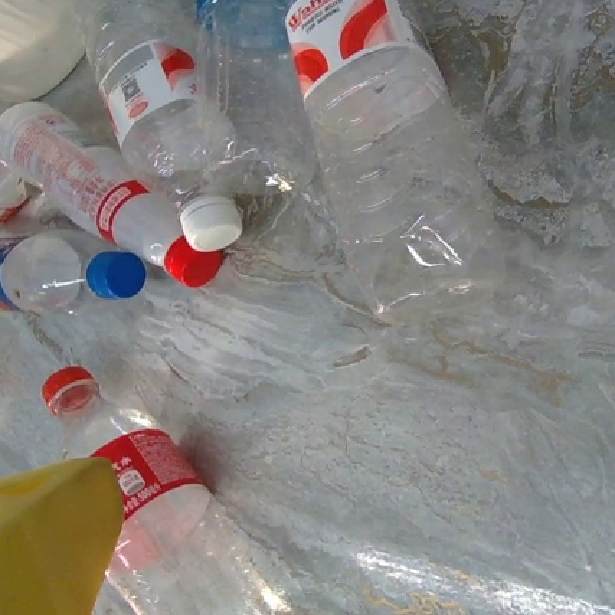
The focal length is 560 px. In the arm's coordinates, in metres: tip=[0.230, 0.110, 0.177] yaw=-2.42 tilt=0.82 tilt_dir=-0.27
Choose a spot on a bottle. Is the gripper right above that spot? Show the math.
Bottle: pixel (138, 35)
Where the gripper would land: (598, 426)
Gap right in the image ≈ -0.229 m
Gap up in the image ≈ 0.228 m
Image right, in the arm's axes = (cos(yaw), sin(yaw)) = (cos(-2.42), sin(-2.42)) = (-0.751, -0.661)
Image up, in the arm's axes = (-sin(yaw), cos(yaw)) = (0.661, -0.751)
Move = gap right · image right + gap up · image up = -0.229 · (-0.751, -0.661) + 0.228 · (0.661, -0.751) = (0.323, -0.020) m
Goal = tip + move = (0.230, 0.110) + (0.323, -0.020) = (0.553, 0.090) m
Distance to move = √(0.323² + (-0.020)²) = 0.324 m
Lined up (within 0.02 m)? 0.324 ≥ 0.02, so no
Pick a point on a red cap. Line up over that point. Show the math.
Red cap: pixel (190, 265)
Where the gripper would land: (598, 426)
Gap right in the image ≈ -0.218 m
Gap up in the image ≈ 0.092 m
Image right, in the arm's axes = (cos(yaw), sin(yaw)) = (cos(-2.42), sin(-2.42)) = (-0.751, -0.661)
Image up, in the arm's axes = (-sin(yaw), cos(yaw)) = (0.661, -0.751)
Move = gap right · image right + gap up · image up = -0.218 · (-0.751, -0.661) + 0.092 · (0.661, -0.751) = (0.225, 0.075) m
Goal = tip + move = (0.230, 0.110) + (0.225, 0.075) = (0.455, 0.185) m
Distance to move = √(0.225² + 0.075²) = 0.237 m
Lined up before moving (within 0.02 m)? 0.237 ≥ 0.02, so no
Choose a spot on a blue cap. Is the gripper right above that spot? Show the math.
Blue cap: pixel (117, 275)
Where the gripper would land: (598, 426)
Gap right in the image ≈ -0.268 m
Gap up in the image ≈ 0.089 m
Image right, in the arm's axes = (cos(yaw), sin(yaw)) = (cos(-2.42), sin(-2.42)) = (-0.751, -0.661)
Image up, in the arm's axes = (-sin(yaw), cos(yaw)) = (0.661, -0.751)
Move = gap right · image right + gap up · image up = -0.268 · (-0.751, -0.661) + 0.089 · (0.661, -0.751) = (0.260, 0.110) m
Goal = tip + move = (0.230, 0.110) + (0.260, 0.110) = (0.490, 0.220) m
Distance to move = √(0.260² + 0.110²) = 0.282 m
Lined up (within 0.02 m)? 0.282 ≥ 0.02, so no
